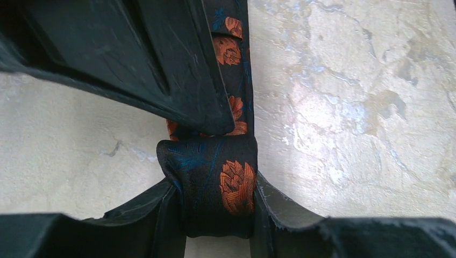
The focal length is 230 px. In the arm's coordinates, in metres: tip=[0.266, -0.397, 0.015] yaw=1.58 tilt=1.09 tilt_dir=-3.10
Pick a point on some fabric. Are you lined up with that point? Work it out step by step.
Fabric: at (208, 162)
Going straight down, the gripper lands at: (219, 168)
Offset right in the image ≈ 0.000 m
Offset up in the image ≈ -0.001 m
Image right, in the arm's axes = (cos(yaw), sin(yaw)) = (cos(1.58), sin(1.58)) = (-0.009, 1.000)
Image up, in the arm's axes = (-sin(yaw), cos(yaw)) = (-1.000, -0.009)
Move = offset right · image right + offset up · image up = 0.000 · (-0.009, 1.000) + (-0.001) · (-1.000, -0.009) = (0.001, 0.000) m
Target = tip + move = (0.266, -0.397) + (0.001, 0.000) = (0.267, -0.397) m
Length of the move = √(0.001² + 0.000²) = 0.001 m
Lined up (within 0.02 m)? 0.001 < 0.02, so yes
